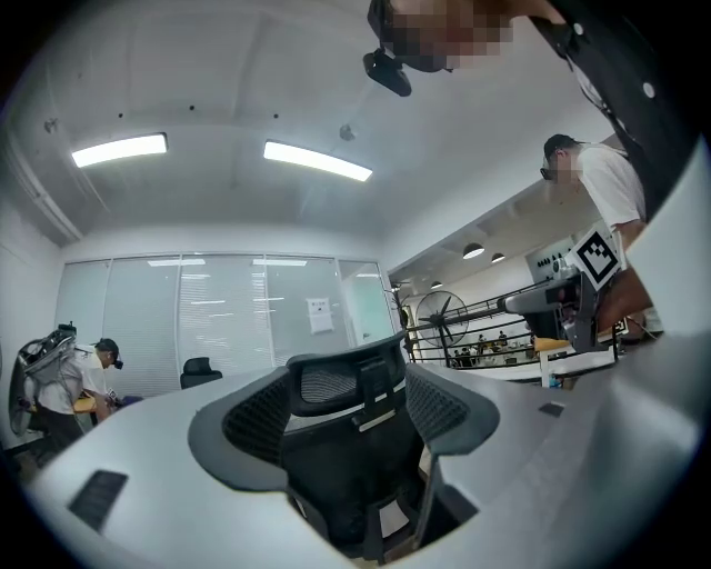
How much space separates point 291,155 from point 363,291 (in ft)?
7.071

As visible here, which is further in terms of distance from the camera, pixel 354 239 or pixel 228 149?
pixel 354 239

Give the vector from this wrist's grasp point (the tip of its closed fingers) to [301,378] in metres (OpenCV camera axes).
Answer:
(-0.116, 0.142, 0.196)

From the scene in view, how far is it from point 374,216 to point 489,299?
500.8cm

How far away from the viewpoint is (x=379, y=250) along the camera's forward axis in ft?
10.546

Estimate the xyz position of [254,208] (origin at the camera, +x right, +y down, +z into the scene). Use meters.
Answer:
(-1.426, -1.070, 2.074)

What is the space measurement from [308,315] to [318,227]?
1407 mm

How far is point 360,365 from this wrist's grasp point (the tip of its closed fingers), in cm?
21.0

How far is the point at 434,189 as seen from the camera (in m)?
2.333

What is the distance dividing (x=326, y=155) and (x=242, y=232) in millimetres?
1415

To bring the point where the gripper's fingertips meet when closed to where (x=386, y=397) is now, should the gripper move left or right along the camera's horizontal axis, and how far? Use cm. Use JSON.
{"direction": "right", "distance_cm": 5.5}

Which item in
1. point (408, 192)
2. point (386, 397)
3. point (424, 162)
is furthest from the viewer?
point (408, 192)

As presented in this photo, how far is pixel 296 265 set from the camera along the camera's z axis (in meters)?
2.192

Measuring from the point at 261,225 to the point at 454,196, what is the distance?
278.2 cm

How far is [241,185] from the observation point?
201.8 centimetres

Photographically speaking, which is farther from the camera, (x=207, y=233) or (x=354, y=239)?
(x=354, y=239)

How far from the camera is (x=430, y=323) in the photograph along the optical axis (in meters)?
2.031

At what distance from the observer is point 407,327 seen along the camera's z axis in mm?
2395

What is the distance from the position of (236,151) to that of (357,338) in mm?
3100

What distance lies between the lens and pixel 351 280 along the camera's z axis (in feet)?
8.863

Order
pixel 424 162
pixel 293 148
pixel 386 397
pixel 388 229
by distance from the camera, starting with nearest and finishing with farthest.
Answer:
pixel 386 397 < pixel 293 148 < pixel 424 162 < pixel 388 229

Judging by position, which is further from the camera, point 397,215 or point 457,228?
point 397,215

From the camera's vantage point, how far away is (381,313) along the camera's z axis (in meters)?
2.836

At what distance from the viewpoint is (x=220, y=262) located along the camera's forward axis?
5.381 feet

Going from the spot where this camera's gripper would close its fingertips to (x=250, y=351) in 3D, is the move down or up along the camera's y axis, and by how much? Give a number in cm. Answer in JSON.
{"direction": "down", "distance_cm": 69.1}

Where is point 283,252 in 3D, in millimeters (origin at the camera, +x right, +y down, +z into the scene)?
(-947, -404, 2124)

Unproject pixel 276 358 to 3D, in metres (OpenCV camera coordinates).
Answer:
(-0.883, 0.854, 1.687)
